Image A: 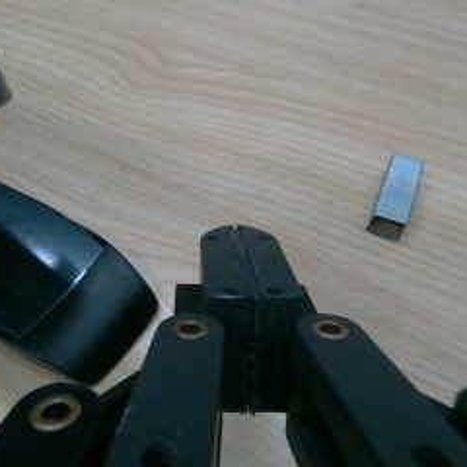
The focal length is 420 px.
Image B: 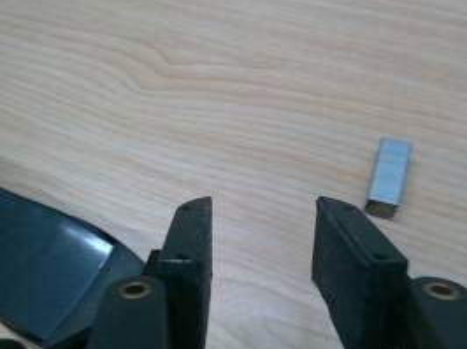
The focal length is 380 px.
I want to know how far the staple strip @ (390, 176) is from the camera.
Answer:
Estimated at 16.0 centimeters.
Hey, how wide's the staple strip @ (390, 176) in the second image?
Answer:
About 1.3 centimeters, judging by the image.
